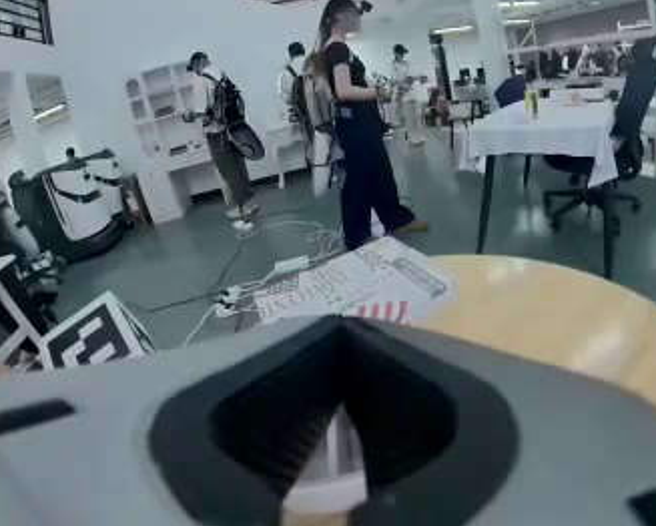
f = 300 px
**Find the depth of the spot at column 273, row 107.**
Around 344.4 cm.

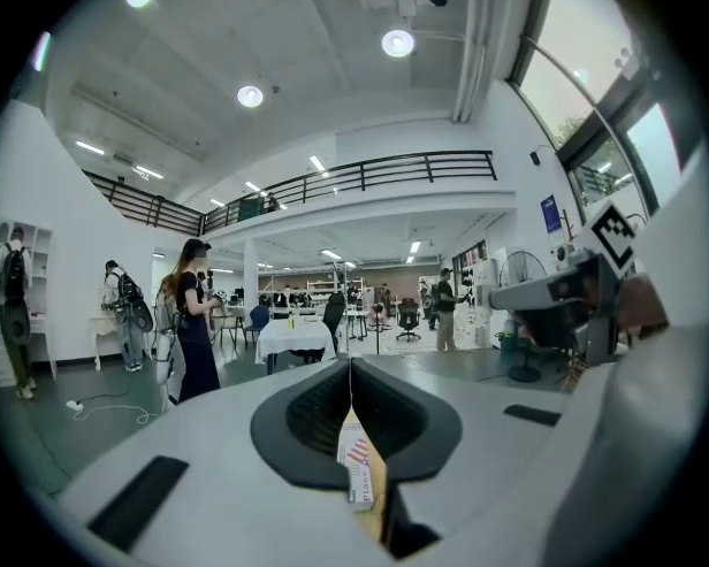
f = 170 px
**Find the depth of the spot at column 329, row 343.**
Around 146.0 cm.

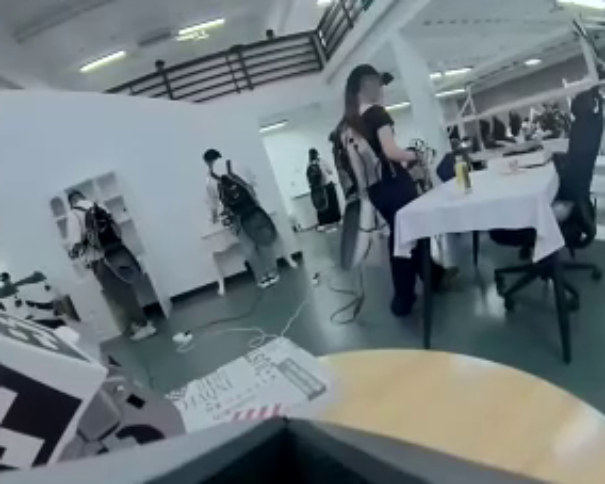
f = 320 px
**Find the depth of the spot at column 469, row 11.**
Around 345.1 cm.

